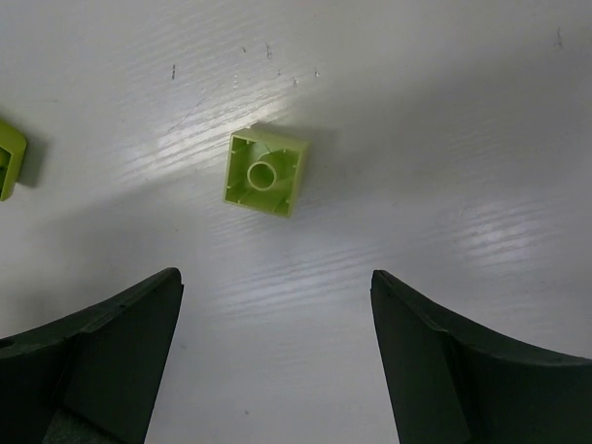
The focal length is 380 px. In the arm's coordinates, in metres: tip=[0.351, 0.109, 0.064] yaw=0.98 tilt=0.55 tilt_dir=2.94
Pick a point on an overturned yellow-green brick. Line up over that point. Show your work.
Overturned yellow-green brick: at (265, 172)
Going straight down, the gripper lands at: (300, 233)
Error right in the picture ≈ -0.013 m
Error up in the picture ≈ 0.035 m
Picture right, in the arm's axes = (cos(yaw), sin(yaw)) = (cos(0.98), sin(0.98)) = (0.557, 0.830)
Picture up, in the arm's axes = (-sin(yaw), cos(yaw)) = (-0.830, 0.557)
Move = error right * picture right + error up * picture up = -0.013 * (0.557, 0.830) + 0.035 * (-0.830, 0.557) = (-0.036, 0.009) m
Target = tip + move = (0.351, 0.109) + (-0.036, 0.009) = (0.315, 0.118) m
Length of the move = sqrt((-0.036)^2 + 0.009^2) = 0.037 m
Lined up already (within 0.02 m)? 0.037 >= 0.02, so no
